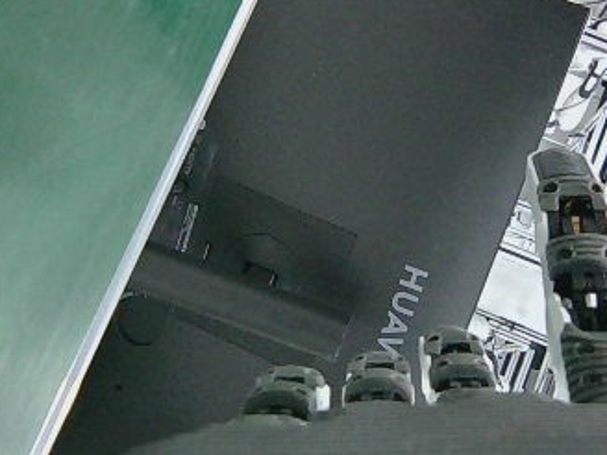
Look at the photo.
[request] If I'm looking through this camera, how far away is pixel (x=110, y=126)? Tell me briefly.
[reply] 20.5 cm.
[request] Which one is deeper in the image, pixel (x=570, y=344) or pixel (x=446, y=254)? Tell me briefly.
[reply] Pixel (x=446, y=254) is farther.
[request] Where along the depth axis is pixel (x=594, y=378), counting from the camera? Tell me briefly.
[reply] Looks like 16.7 cm.
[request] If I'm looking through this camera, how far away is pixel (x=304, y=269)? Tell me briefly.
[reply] I'd say 58.3 cm.
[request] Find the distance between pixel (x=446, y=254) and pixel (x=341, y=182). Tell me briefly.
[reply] Best guess: 8.5 cm.
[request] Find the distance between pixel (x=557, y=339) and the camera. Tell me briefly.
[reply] Looks like 18.1 cm.
